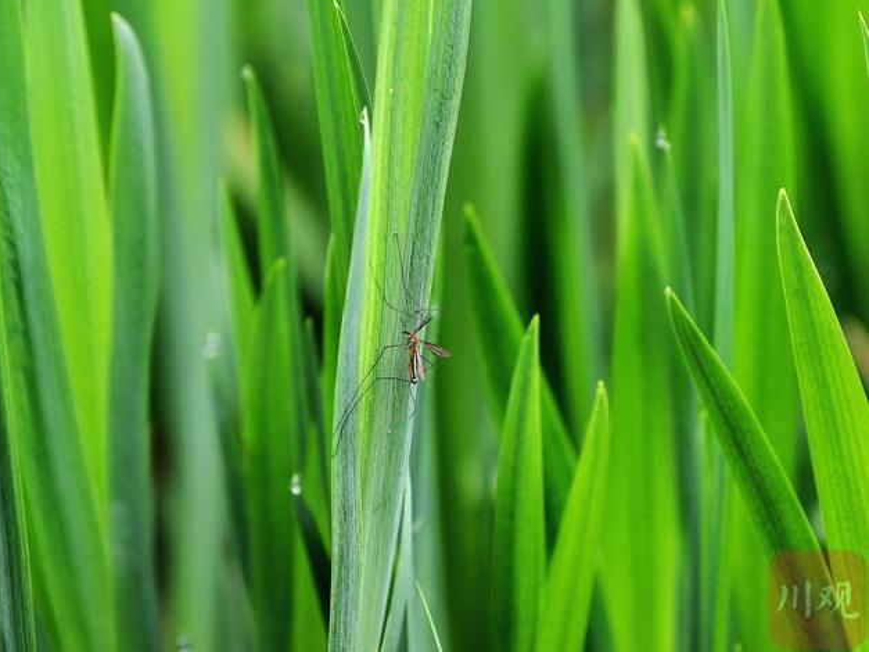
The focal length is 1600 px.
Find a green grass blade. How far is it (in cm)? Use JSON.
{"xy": [760, 283], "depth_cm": 38.2}
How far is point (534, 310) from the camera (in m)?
0.50
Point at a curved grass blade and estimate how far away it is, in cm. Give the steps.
Location: (746, 452)
Endpoints: (668, 289), (815, 583)
Apparent size = √((815 − 668)² + (583 − 289)²) = 329 px
Real size ≈ 6.8 cm
Depth = focal length × real size ÷ apparent size = 1600 × 6.8 ÷ 329 = 33.1 cm
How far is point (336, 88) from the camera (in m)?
0.32
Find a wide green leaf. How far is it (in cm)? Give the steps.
Location: (506, 354)
Endpoints: (464, 210), (562, 515)
Apparent size = √((562 − 464)² + (515 − 210)²) = 320 px
Real size ≈ 7.6 cm
Depth = focal length × real size ÷ apparent size = 1600 × 7.6 ÷ 320 = 38.0 cm
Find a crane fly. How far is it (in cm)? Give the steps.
Location: (406, 344)
Endpoints: (334, 452), (395, 233)
Apparent size = √((395 − 334)² + (452 − 233)²) = 227 px
Real size ≈ 4.6 cm
Depth = focal length × real size ÷ apparent size = 1600 × 4.6 ÷ 227 = 32.4 cm
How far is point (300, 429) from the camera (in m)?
0.40
